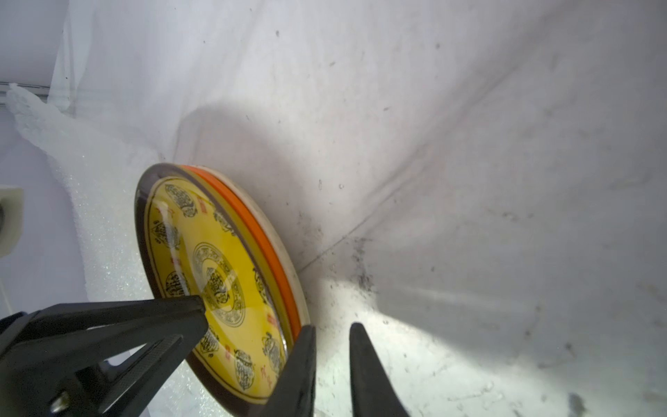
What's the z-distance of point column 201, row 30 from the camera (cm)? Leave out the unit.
12.9
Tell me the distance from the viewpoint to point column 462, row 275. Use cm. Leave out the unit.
7.8
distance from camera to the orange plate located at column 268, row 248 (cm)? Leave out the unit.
10.4
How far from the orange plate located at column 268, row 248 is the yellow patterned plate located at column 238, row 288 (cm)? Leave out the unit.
5.7
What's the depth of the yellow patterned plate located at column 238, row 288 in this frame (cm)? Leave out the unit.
14.3
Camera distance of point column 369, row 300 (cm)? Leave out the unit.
10.3
